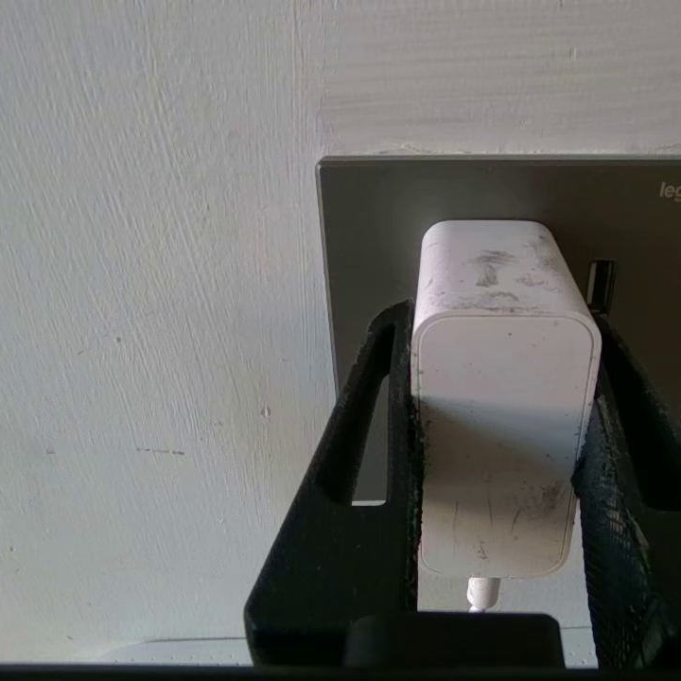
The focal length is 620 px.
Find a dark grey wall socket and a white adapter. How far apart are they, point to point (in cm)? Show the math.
Dark grey wall socket: at (531, 189), depth: about 12.9 cm
White adapter: at (505, 396), depth: about 9.8 cm
Gap in the image plane: about 4.2 cm
Depth gap = 12.9 - 9.8 = 3.1 cm
Straight-line distance = sqrt(gap in the image plane^2 + depth gap^2) = sqrt(4.2^2 + 3.1^2) = 5.2 cm
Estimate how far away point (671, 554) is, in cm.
7.1
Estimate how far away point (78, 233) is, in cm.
14.7
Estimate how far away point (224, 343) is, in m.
0.16
